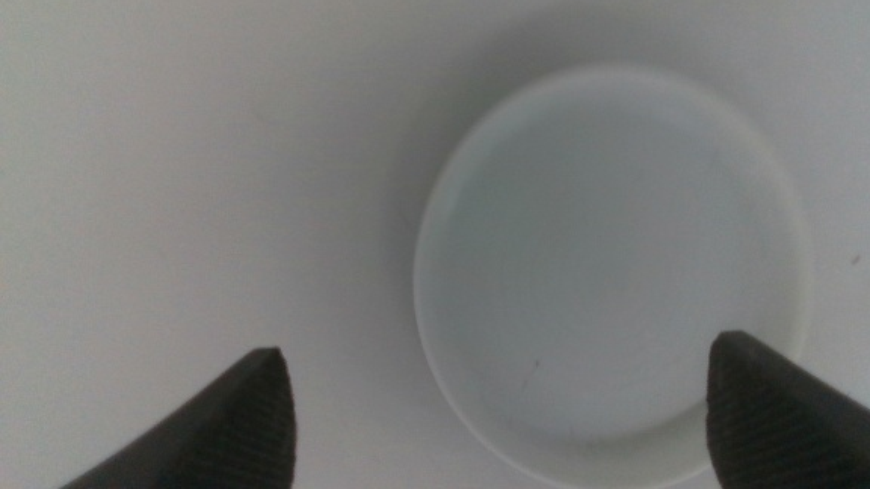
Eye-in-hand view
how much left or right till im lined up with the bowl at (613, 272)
Right: 6.0 cm.
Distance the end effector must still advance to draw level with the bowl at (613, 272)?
19.9 cm.
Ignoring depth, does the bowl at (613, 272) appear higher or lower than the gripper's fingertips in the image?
Higher.
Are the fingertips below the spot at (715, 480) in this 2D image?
No.
